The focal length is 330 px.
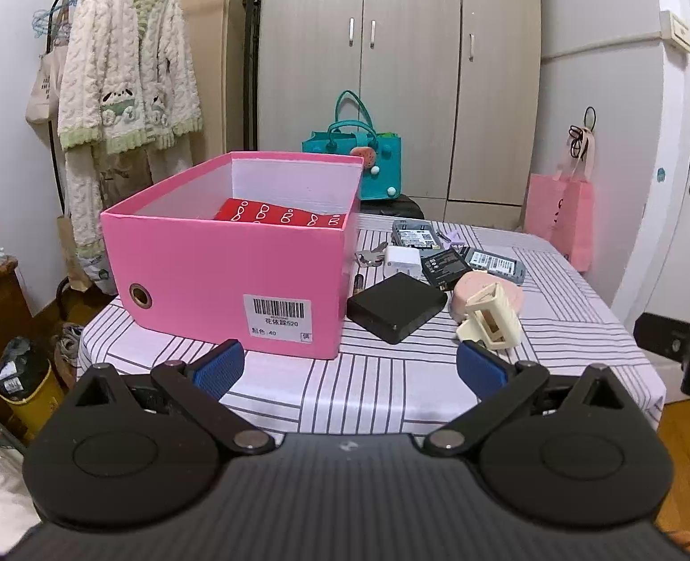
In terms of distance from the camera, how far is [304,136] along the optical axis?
1073mm

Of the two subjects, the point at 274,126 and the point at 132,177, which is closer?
the point at 274,126

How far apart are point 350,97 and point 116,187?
1.078 meters

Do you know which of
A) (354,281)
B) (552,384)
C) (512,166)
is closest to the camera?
(552,384)

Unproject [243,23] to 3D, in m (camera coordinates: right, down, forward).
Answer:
(-0.425, -1.054, 1.029)

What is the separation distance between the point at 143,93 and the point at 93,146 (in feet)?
0.805

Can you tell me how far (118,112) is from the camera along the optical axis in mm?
714

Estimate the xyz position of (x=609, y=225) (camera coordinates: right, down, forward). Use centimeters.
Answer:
(72.3, -14.1, 69.1)

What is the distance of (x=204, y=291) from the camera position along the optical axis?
0.236 m

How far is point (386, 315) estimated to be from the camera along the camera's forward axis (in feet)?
0.941

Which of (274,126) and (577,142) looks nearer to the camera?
(577,142)

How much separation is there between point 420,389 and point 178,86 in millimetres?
1195

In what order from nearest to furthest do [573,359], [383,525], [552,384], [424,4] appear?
[383,525], [552,384], [573,359], [424,4]

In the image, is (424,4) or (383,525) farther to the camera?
(424,4)

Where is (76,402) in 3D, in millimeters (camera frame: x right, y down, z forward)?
(-74, 35, 65)

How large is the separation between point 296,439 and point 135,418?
0.127ft

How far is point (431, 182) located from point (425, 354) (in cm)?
102.2

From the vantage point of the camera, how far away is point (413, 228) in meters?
0.467

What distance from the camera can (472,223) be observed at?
4.105ft

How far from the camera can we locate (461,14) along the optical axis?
2.761 ft

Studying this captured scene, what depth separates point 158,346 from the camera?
0.255 metres

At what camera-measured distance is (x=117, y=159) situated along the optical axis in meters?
1.092

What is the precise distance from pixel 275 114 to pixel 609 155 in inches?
42.24
